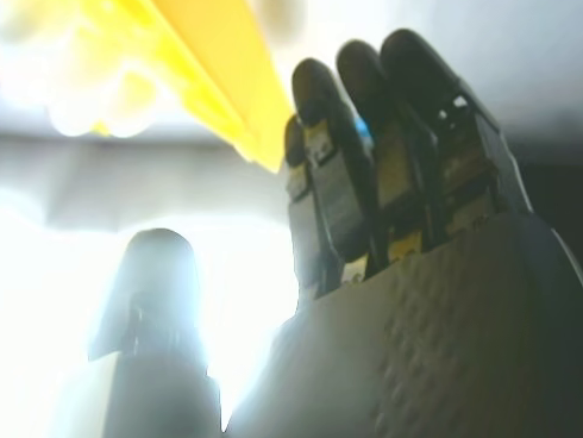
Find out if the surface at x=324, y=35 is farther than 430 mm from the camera no
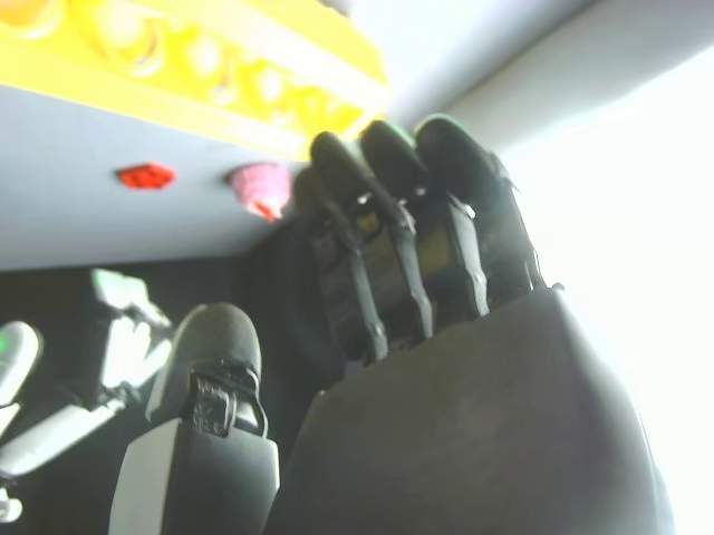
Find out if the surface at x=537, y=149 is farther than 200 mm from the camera yes
